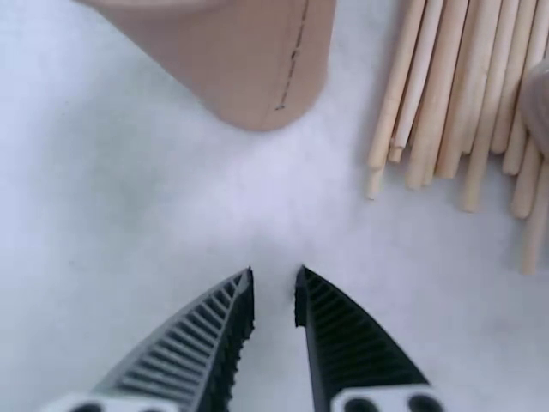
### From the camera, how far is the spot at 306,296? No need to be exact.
Approximately 117 millimeters

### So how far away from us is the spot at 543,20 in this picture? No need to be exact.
Approximately 137 millimeters

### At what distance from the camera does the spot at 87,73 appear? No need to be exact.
Approximately 178 millimeters

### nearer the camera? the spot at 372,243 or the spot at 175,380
The spot at 175,380

